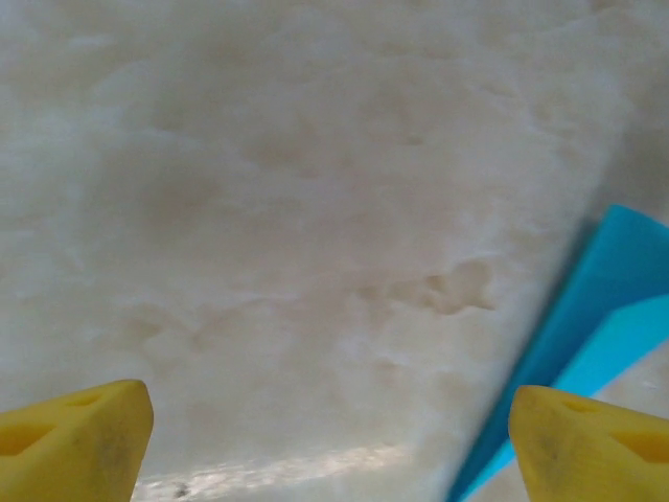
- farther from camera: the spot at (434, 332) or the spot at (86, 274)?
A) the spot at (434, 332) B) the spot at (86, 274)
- A
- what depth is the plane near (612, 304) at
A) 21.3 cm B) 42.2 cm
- A
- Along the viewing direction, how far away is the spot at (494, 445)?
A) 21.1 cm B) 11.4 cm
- A
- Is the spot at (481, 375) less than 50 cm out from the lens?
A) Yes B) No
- A
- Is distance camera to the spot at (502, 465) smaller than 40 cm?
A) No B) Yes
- B
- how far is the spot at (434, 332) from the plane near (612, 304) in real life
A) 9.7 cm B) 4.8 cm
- A
